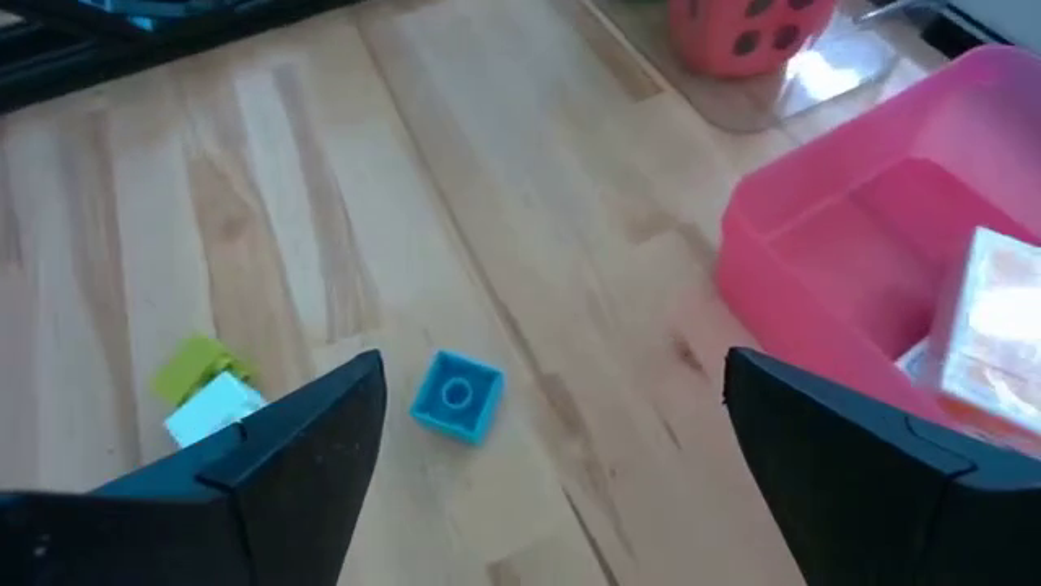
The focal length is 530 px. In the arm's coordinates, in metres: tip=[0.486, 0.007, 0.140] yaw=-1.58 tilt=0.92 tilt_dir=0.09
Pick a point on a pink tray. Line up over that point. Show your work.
Pink tray: pixel (851, 218)
Where the gripper would land: (580, 505)
Error right in the picture ≈ 0.159 m
Error up in the picture ≈ 0.148 m
Picture right, in the arm's axes = (cos(yaw), sin(yaw)) = (cos(-1.58), sin(-1.58)) = (-0.009, -1.000)
Picture up, in the arm's axes = (-sin(yaw), cos(yaw)) = (1.000, -0.009)
Move = error right · picture right + error up · picture up = 0.159 · (-0.009, -1.000) + 0.148 · (1.000, -0.009) = (0.147, -0.160) m
Goal = tip + move = (0.486, 0.007) + (0.147, -0.160) = (0.633, -0.153) m
Length of the move = √(0.147² + (-0.160)²) = 0.217 m
Lined up already (within 0.02 m)? 0.217 ≥ 0.02, so no
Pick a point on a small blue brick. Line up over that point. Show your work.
Small blue brick: pixel (461, 391)
Where the gripper would land: (580, 505)
Error right in the picture ≈ -0.050 m
Error up in the picture ≈ 0.046 m
Picture right, in the arm's axes = (cos(yaw), sin(yaw)) = (cos(-1.58), sin(-1.58)) = (-0.009, -1.000)
Picture up, in the arm's axes = (-sin(yaw), cos(yaw)) = (1.000, -0.009)
Move = error right · picture right + error up · picture up = -0.050 · (-0.009, -1.000) + 0.046 · (1.000, -0.009) = (0.046, 0.050) m
Goal = tip + move = (0.486, 0.007) + (0.046, 0.050) = (0.532, 0.057) m
Length of the move = √(0.046² + 0.050²) = 0.068 m
Lined up already (within 0.02 m)? 0.068 ≥ 0.02, so no
